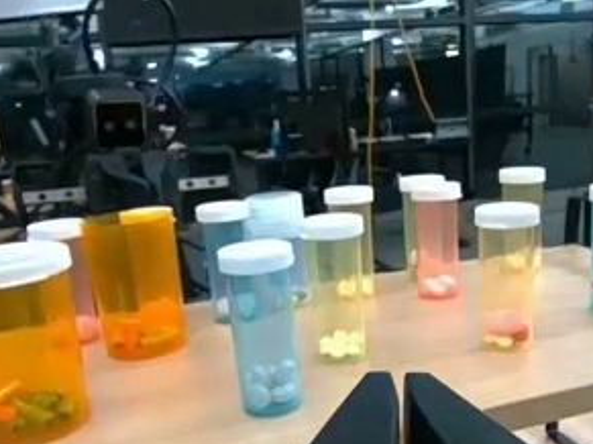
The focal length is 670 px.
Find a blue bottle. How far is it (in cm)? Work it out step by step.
Pixel: (255, 261)
Endpoints: (232, 330), (293, 327)
Size in pixels = sqrt((293 - 232)^2 + (330 - 327)^2) = 61 px
True size ≈ 2.2 cm
Distance = focal length * true size / size in pixels = 670 * 2.2 / 61 = 24.2 cm
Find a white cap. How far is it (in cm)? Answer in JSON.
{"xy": [11, 265], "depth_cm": 22.5}
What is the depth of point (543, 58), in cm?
495.0
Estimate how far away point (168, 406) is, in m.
0.261
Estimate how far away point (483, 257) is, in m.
0.288
